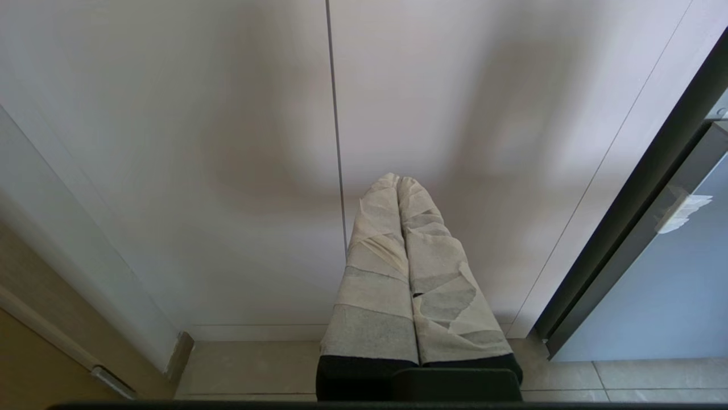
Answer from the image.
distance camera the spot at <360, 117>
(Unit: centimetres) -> Depth: 57.1 centimetres.
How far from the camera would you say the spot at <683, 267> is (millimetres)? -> Depth: 722 millimetres.
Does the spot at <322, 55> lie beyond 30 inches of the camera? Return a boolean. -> False
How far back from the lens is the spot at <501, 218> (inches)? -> The depth is 29.1 inches.
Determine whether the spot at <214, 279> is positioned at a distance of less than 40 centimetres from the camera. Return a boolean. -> False
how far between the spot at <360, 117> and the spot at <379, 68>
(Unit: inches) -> I'd say 3.2 inches.
